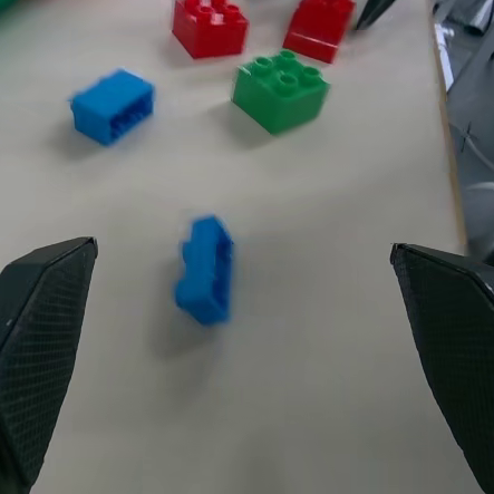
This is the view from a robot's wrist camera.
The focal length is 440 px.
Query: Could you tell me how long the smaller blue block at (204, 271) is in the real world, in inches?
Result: It's 1.3 in long.
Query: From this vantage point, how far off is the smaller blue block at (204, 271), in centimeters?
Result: It's roughly 12.8 cm from the lens.
